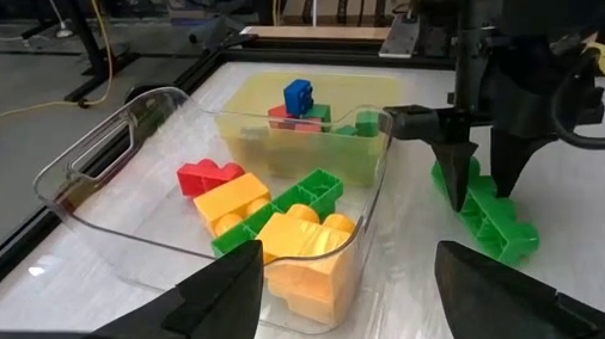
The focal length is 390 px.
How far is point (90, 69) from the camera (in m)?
3.185
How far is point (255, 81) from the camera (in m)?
0.488
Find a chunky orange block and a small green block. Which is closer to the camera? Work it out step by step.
Chunky orange block: at (232, 201), depth ≈ 36.3 cm
Small green block: at (506, 236), depth ≈ 30.8 cm
Comparison: 30.8 < 36.3
Closer: small green block
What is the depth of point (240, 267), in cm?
8.6
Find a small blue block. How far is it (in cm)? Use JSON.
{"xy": [298, 92], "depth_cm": 45.8}
